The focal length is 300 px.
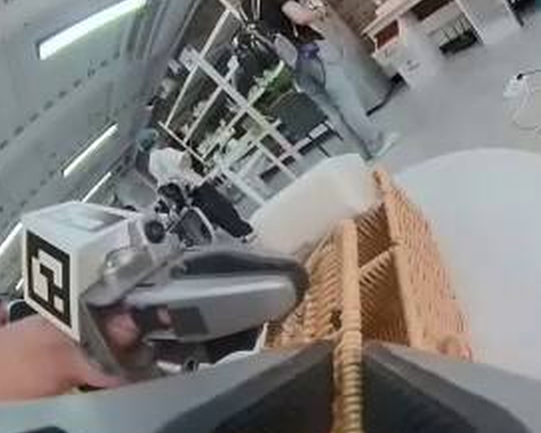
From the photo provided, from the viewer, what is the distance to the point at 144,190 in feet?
23.66

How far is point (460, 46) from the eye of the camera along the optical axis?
7.890ft

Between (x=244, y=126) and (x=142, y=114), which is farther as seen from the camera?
(x=142, y=114)

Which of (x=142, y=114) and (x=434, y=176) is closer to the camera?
(x=434, y=176)

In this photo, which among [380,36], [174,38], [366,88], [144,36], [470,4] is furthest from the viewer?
[174,38]

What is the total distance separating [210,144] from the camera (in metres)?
5.39

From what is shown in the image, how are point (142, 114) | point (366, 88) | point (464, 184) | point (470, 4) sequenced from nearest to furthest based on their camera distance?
point (464, 184)
point (470, 4)
point (366, 88)
point (142, 114)

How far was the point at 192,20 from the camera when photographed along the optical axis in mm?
4189

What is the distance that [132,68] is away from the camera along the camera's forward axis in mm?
4879

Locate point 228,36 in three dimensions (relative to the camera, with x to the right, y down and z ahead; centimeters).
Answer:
(-67.2, -246.6, 386.4)

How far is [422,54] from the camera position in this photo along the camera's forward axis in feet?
7.85

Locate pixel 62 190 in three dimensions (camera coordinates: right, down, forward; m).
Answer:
(-4.295, -0.457, 5.901)

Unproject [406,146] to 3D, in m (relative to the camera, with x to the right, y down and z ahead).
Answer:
(0.978, -0.511, 2.007)

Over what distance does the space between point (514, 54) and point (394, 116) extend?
3.974ft

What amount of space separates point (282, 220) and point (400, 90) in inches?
131.71

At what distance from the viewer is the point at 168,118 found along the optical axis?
5.47 m

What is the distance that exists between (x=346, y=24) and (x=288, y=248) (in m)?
3.69

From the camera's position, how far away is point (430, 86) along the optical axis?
234.9cm

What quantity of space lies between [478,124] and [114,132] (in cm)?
639.2

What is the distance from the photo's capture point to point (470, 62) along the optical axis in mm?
2015

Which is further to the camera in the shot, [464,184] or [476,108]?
[476,108]

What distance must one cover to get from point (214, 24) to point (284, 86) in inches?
61.56

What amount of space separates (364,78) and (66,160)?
19.841 feet
